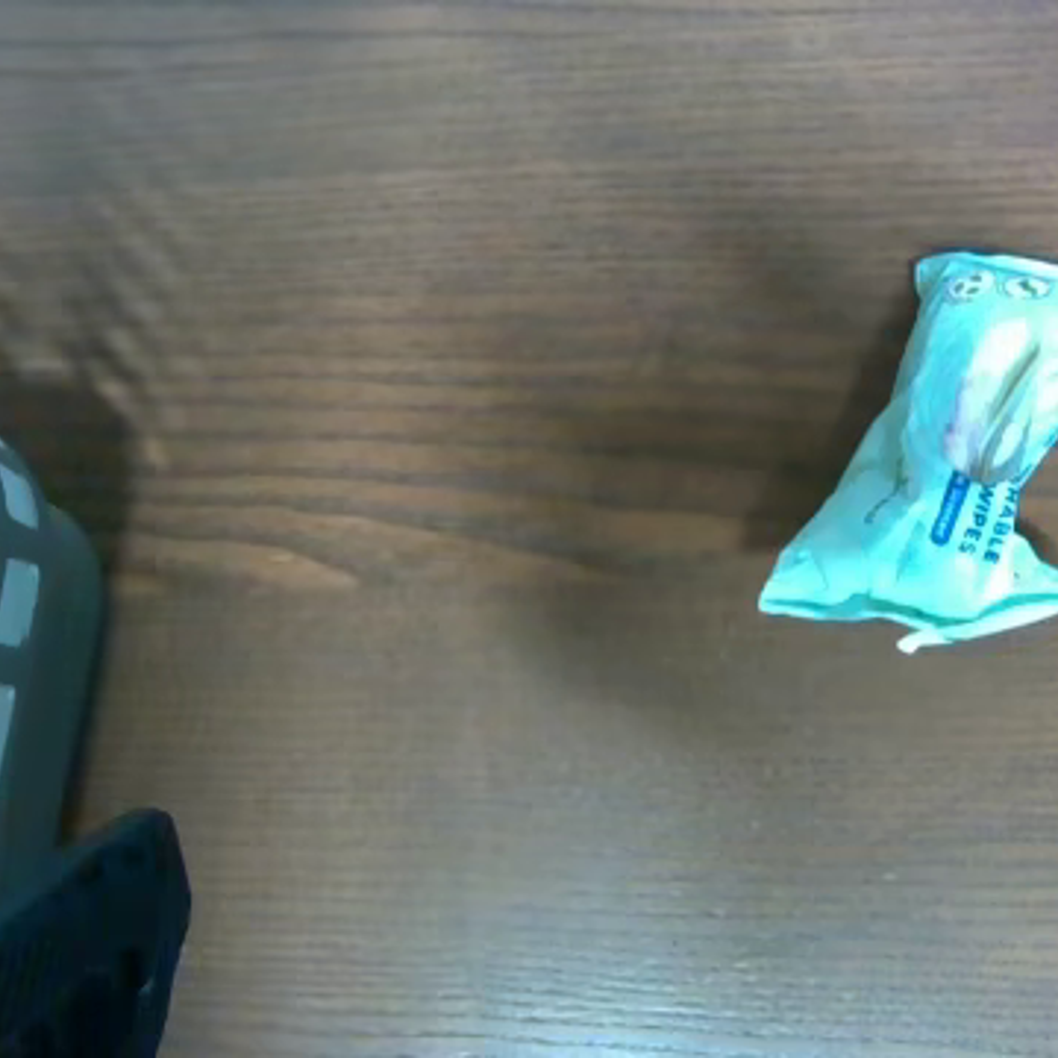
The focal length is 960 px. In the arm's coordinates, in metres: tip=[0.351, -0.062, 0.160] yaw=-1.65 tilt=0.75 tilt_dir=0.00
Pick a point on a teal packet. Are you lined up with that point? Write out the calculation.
Teal packet: pixel (1041, 336)
Spot straight below the gripper: (673, 838)
Gap right in the image ≈ 0.095 m
Gap up in the image ≈ 0.123 m
Image right, in the arm's axes = (cos(yaw), sin(yaw)) = (cos(-1.65), sin(-1.65)) = (-0.079, -0.997)
Image up, in the arm's axes = (-sin(yaw), cos(yaw)) = (0.997, -0.079)
Move = gap right × image right + gap up × image up = 0.095 × (-0.079, -0.997) + 0.123 × (0.997, -0.079) = (0.115, -0.104) m
Goal = tip + move = (0.351, -0.062) + (0.115, -0.104) = (0.466, -0.166) m
Distance to move = √(0.115² + (-0.104)²) = 0.155 m
Lined up (within 0.02 m)? 0.155 ≥ 0.02, so no
